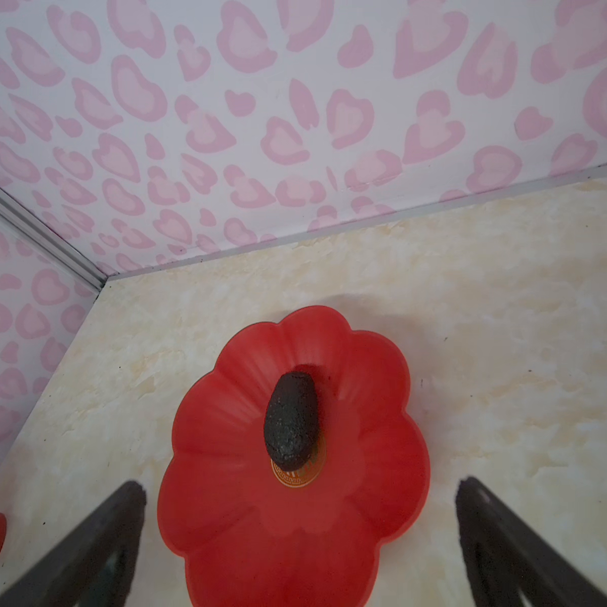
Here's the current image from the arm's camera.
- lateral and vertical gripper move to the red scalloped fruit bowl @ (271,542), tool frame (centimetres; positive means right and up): -2.0, -22.0
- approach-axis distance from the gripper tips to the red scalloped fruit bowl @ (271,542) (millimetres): 117
